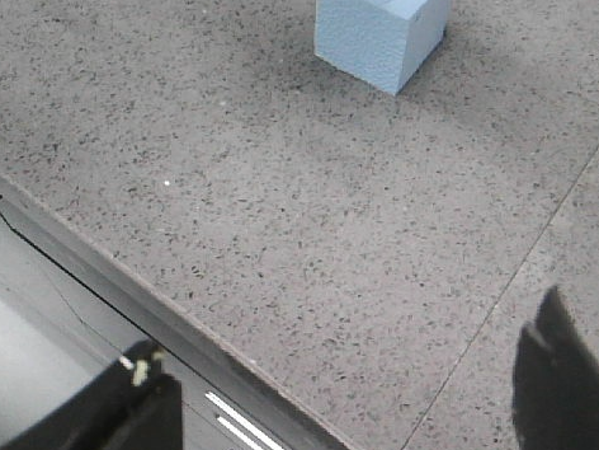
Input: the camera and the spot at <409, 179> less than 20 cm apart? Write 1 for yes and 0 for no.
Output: 0
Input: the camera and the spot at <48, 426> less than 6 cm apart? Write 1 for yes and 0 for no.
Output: 0
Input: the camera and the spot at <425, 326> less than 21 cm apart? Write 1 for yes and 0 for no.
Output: 0
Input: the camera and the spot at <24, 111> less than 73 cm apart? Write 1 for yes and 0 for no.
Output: 1
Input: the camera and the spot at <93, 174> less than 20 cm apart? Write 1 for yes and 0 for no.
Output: 0
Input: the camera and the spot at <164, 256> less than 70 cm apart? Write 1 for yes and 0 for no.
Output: 1
